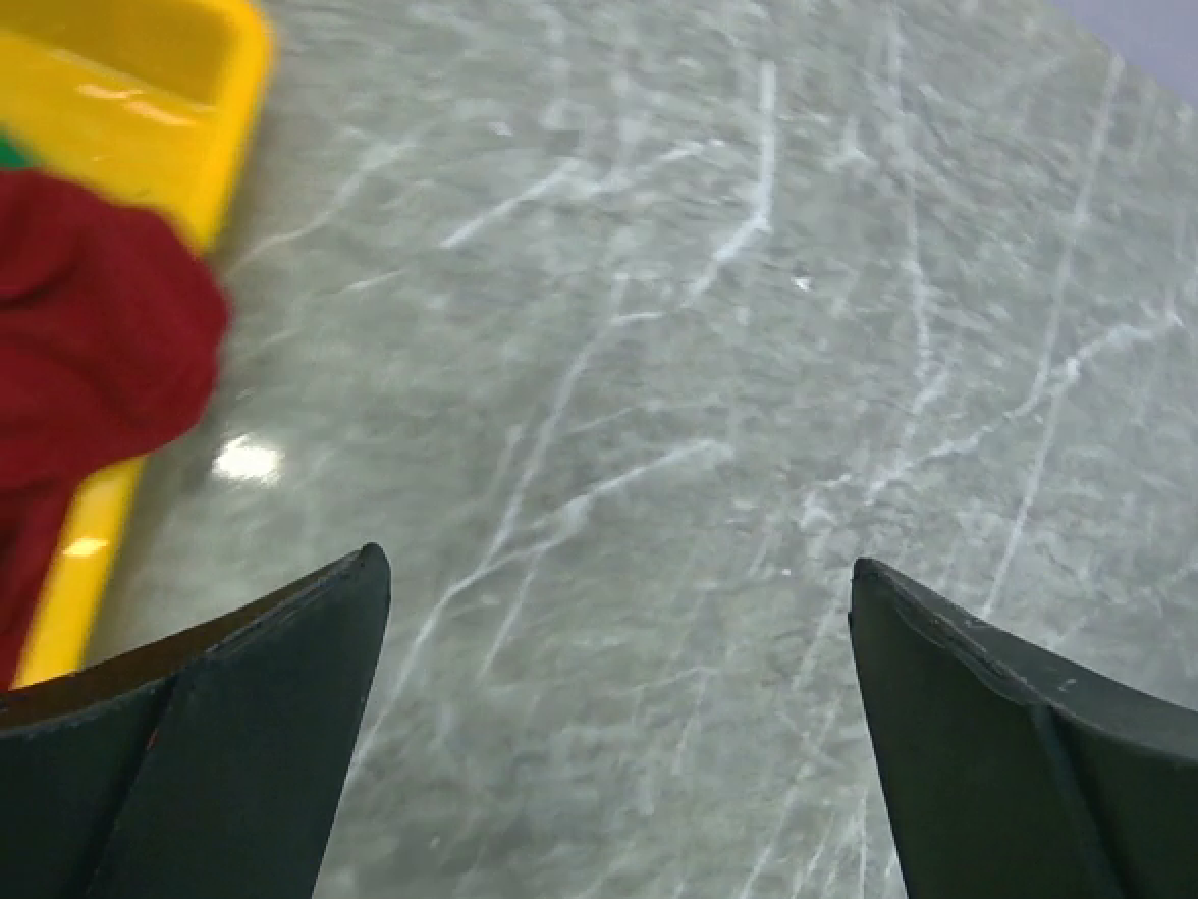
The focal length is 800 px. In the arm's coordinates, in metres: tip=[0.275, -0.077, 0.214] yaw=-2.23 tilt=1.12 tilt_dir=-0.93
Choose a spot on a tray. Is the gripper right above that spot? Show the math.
Tray: at (133, 84)
Where the gripper would land: (396, 591)
Error right in the picture ~ -0.111 m
Error up in the picture ~ 0.183 m
Picture right, in the arm's axes = (cos(yaw), sin(yaw)) = (cos(-2.23), sin(-2.23)) = (-0.612, -0.790)
Picture up, in the arm's axes = (-sin(yaw), cos(yaw)) = (0.790, -0.612)
Move = error right * picture right + error up * picture up = -0.111 * (-0.612, -0.790) + 0.183 * (0.790, -0.612) = (0.213, -0.024) m
Goal = tip + move = (0.275, -0.077) + (0.213, -0.024) = (0.488, -0.101) m
Length of the move = sqrt(0.213**2 + (-0.024)**2) = 0.214 m
Lined up (within 0.02 m)? 0.214 >= 0.02, so no
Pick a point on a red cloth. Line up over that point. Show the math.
Red cloth: at (111, 310)
Where the gripper would land: (396, 591)
Error right in the picture ~ -0.101 m
Error up in the picture ~ 0.076 m
Picture right, in the arm's axes = (cos(yaw), sin(yaw)) = (cos(-2.23), sin(-2.23)) = (-0.612, -0.790)
Picture up, in the arm's axes = (-sin(yaw), cos(yaw)) = (0.790, -0.612)
Move = error right * picture right + error up * picture up = -0.101 * (-0.612, -0.790) + 0.076 * (0.790, -0.612) = (0.122, 0.033) m
Goal = tip + move = (0.275, -0.077) + (0.122, 0.033) = (0.397, -0.044) m
Length of the move = sqrt(0.122**2 + 0.033**2) = 0.126 m
Lined up to begin with (within 0.02 m)? 0.126 >= 0.02, so no
